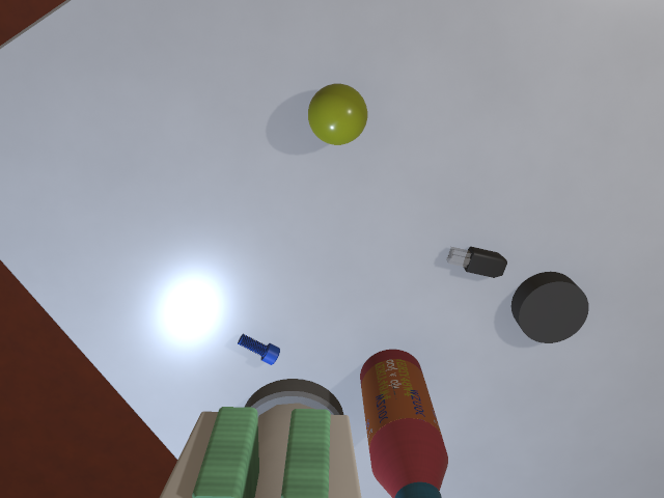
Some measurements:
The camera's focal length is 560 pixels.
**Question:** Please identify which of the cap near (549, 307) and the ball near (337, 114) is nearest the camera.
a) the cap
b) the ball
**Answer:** b

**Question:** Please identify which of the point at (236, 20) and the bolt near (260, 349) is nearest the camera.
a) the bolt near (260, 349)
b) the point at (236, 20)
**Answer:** b

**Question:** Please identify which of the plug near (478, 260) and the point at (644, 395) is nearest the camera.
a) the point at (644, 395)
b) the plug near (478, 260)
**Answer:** b

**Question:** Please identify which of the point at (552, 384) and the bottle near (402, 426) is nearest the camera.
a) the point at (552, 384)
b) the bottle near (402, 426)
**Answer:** b

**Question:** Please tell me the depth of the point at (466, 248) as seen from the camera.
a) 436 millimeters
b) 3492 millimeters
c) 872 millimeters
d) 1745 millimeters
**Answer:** a

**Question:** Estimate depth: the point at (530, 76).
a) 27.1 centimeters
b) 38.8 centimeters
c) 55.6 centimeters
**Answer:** b

